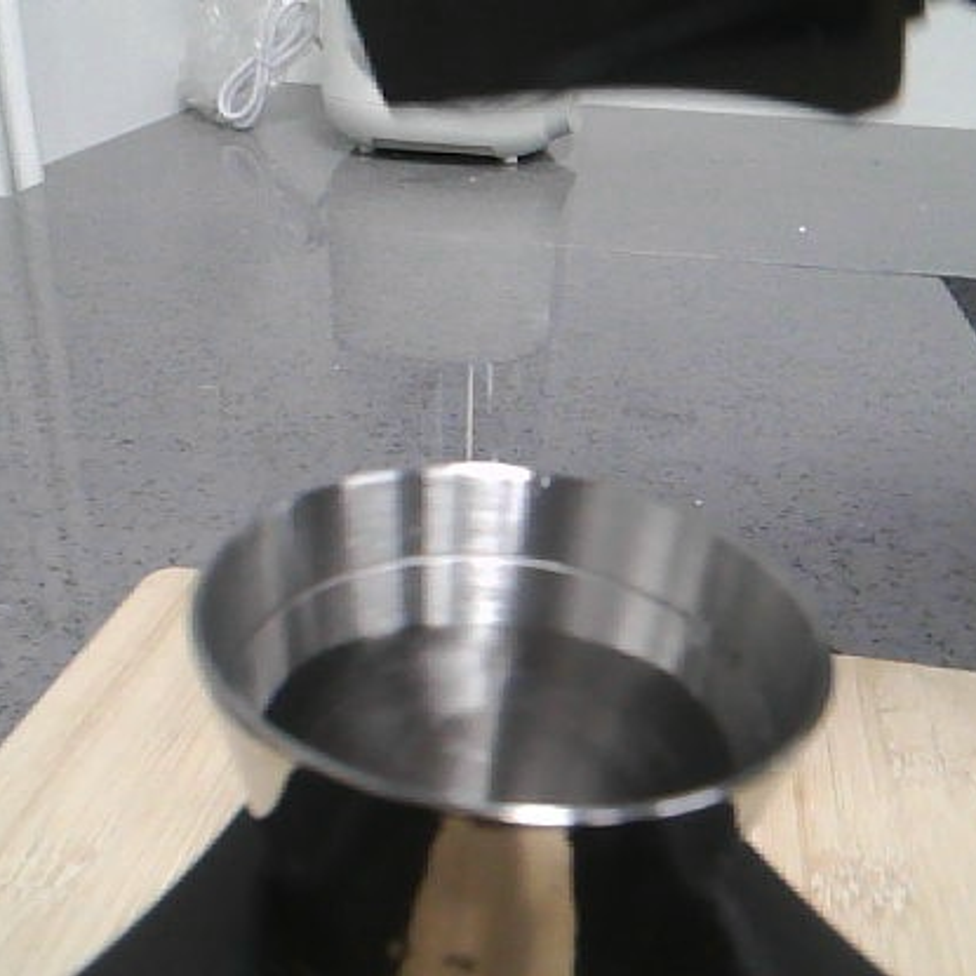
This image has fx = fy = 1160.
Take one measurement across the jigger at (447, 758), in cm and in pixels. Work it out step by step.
True size: about 3.7 cm
Edges: (199, 590), (640, 890)
Apparent size = sqrt((640 - 199)^2 + (890 - 590)^2) = 533 px
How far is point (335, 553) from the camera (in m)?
0.099
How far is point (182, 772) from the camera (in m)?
0.250
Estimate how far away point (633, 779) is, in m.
0.104
